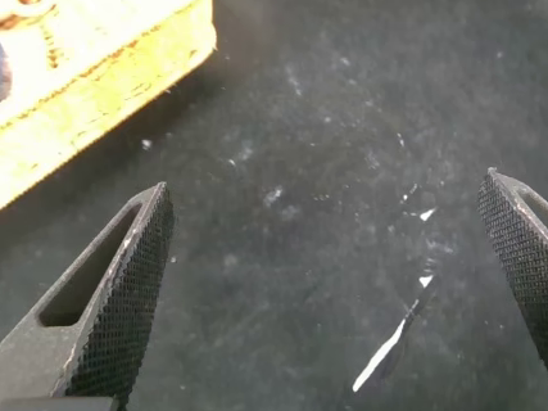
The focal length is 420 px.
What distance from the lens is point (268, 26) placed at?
12.55 inches

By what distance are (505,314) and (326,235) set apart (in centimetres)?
13.0

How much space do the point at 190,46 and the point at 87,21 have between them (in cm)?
7.6

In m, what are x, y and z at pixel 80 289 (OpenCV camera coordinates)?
(-0.039, 0.017, 0.086)

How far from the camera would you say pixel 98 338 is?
7.8 centimetres

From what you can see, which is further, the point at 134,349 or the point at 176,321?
the point at 176,321

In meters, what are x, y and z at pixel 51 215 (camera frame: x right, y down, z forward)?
(-0.132, 0.006, 0.253)

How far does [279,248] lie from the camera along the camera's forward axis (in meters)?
0.264

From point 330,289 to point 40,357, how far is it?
205 millimetres

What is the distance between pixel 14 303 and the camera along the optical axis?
23.4 centimetres

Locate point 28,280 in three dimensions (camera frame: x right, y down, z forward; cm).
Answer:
(-13.8, 4.2, 23.9)

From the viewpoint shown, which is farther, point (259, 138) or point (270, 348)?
point (259, 138)

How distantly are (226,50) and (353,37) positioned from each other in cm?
10.2

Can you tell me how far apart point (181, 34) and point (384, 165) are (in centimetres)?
16.1

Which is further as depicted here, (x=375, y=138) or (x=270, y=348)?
(x=375, y=138)

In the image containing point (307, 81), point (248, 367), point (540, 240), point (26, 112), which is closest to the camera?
point (540, 240)

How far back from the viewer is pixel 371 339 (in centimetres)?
25.2

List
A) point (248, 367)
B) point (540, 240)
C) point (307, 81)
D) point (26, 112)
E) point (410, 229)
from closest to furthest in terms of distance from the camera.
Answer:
1. point (540, 240)
2. point (26, 112)
3. point (248, 367)
4. point (410, 229)
5. point (307, 81)

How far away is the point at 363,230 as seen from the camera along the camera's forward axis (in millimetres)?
275

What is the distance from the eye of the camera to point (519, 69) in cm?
33.9

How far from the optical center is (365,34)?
0.329 meters

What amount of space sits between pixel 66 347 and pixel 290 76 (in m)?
0.268

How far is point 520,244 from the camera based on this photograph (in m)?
0.097
